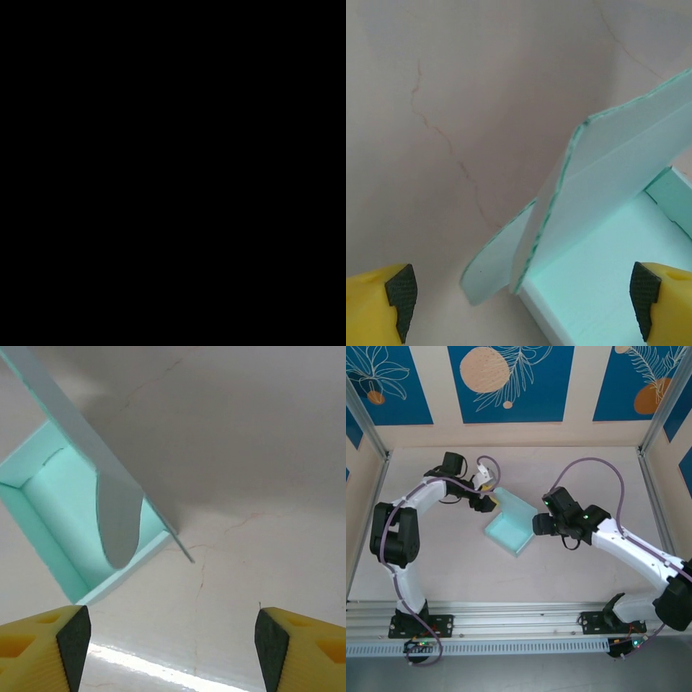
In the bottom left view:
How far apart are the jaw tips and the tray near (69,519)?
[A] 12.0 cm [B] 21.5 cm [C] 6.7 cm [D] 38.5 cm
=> [B]
